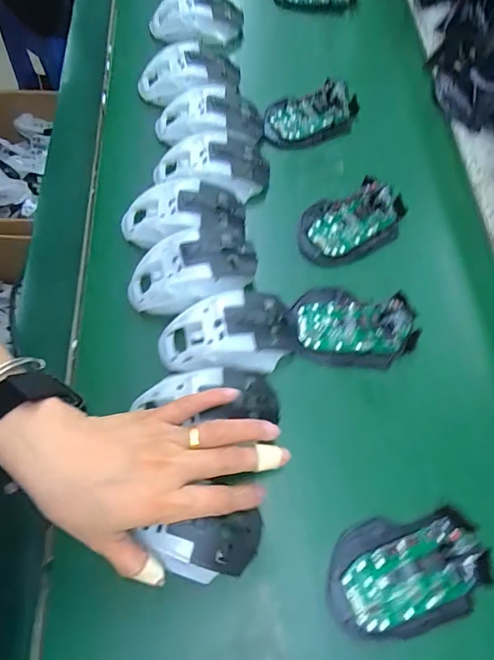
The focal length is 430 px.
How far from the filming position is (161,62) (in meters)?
0.49

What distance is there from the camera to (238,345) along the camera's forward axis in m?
0.34

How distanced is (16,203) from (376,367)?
34.17 inches

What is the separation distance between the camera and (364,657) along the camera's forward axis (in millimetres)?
288

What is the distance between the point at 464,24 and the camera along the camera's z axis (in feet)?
1.81

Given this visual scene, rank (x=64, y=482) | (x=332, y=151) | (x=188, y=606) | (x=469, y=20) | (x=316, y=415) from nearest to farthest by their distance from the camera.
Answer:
1. (x=64, y=482)
2. (x=188, y=606)
3. (x=316, y=415)
4. (x=332, y=151)
5. (x=469, y=20)

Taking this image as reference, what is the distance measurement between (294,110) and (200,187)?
6.76 inches

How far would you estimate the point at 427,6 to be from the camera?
0.61 m

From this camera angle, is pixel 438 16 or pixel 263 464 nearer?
pixel 263 464

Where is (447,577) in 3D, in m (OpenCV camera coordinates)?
(0.142, 0.174, 0.301)

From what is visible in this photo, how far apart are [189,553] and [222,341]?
151 mm

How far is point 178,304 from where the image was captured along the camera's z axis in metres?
0.37

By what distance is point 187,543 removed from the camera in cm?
28.7

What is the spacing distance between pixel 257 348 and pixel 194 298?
0.07 m

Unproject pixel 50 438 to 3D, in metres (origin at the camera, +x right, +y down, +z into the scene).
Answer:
(-0.113, 0.063, 0.252)

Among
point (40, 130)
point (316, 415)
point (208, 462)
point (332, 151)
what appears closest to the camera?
point (208, 462)

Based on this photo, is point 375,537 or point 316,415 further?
point 316,415

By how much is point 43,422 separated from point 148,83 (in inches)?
16.24

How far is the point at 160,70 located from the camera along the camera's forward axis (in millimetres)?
495

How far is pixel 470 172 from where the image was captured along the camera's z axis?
46.6cm

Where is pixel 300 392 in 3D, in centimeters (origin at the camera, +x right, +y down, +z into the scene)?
(4.6, 5.3, 37.1)

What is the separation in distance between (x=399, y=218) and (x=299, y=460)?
25.7cm

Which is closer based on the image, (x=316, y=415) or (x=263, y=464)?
(x=263, y=464)
